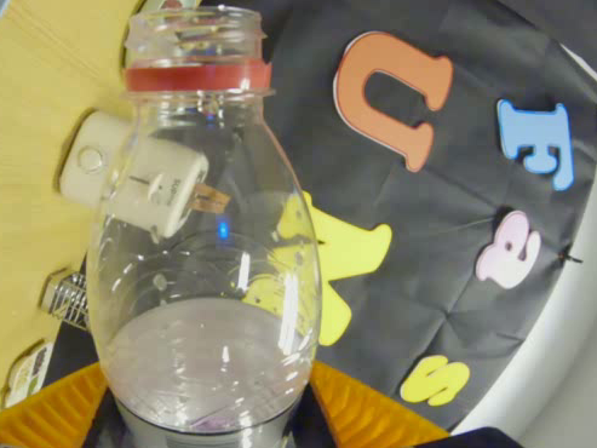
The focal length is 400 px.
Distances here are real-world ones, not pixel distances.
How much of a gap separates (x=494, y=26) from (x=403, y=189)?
641 mm

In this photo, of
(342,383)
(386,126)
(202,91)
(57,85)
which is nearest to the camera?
(202,91)

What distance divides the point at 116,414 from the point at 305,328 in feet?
0.222

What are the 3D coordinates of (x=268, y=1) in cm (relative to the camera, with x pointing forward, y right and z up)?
(74.6, -3.9, 55.7)

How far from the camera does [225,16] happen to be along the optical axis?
7.6cm

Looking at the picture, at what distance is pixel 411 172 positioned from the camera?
92.1 cm

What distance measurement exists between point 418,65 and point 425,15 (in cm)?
17.2

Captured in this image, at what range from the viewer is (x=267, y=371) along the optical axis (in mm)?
94

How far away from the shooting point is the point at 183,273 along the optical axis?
0.084 m

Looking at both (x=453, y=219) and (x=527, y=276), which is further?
(x=527, y=276)

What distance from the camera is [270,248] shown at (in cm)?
9.0

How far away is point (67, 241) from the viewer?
23.73 inches

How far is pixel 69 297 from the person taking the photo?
1.805ft

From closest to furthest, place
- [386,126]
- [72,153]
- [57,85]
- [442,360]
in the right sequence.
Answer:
[57,85]
[72,153]
[386,126]
[442,360]

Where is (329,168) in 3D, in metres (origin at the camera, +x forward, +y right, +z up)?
(0.854, 0.071, 0.135)

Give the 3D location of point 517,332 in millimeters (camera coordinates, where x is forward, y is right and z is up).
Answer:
(1176, 780, -421)

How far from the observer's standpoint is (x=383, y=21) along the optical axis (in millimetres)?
832

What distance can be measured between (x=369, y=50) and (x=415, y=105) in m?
0.185

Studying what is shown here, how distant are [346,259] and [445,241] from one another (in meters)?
0.287

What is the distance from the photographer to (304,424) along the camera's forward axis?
112 millimetres

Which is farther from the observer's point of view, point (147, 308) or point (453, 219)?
point (453, 219)

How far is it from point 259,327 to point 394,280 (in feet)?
3.015

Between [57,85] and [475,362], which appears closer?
[57,85]
